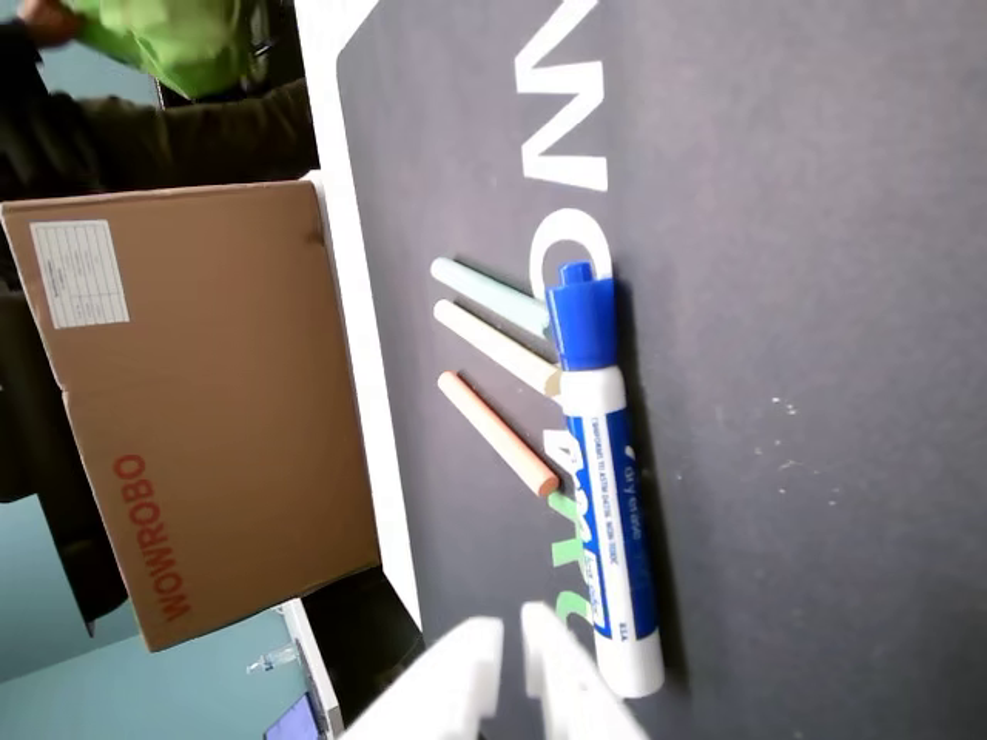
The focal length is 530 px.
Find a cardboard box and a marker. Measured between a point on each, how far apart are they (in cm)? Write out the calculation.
Cardboard box: pixel (201, 400), depth ≈ 45.5 cm
Marker: pixel (603, 480), depth ≈ 14.0 cm
Difference across the image ≈ 27.4 cm
Depth difference = 45.5 − 14.0 = 31.5 cm
Distance = √(difference across the image² + depth difference²) = √(27.4² + 31.5²) = 41.7 cm
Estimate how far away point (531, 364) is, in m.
0.17
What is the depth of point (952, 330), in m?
0.08
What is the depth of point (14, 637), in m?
2.46
